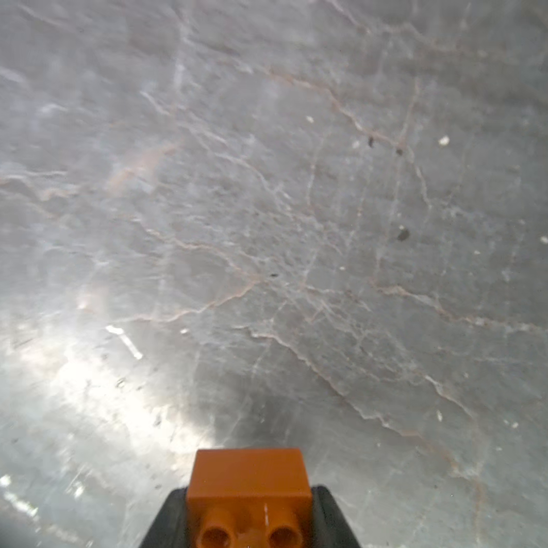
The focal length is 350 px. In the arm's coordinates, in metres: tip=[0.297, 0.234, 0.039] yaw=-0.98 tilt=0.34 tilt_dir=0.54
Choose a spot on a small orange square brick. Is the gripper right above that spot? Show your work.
Small orange square brick: at (248, 478)
Going straight down, the gripper lands at: (249, 506)
Offset right in the picture: about -0.001 m
Offset up in the picture: about 0.009 m
Picture right, in the arm's axes = (cos(yaw), sin(yaw)) = (cos(-0.98), sin(-0.98)) = (0.557, -0.830)
Picture up, in the arm's axes = (-sin(yaw), cos(yaw)) = (0.830, 0.557)
Move = offset right * picture right + offset up * picture up = -0.001 * (0.557, -0.830) + 0.009 * (0.830, 0.557) = (0.007, 0.006) m
New position = tip + move = (0.297, 0.234) + (0.007, 0.006) = (0.304, 0.240) m
Distance to move = sqrt(0.007^2 + 0.006^2) = 0.009 m
Lined up (within 0.02 m)? 0.009 < 0.02, so yes
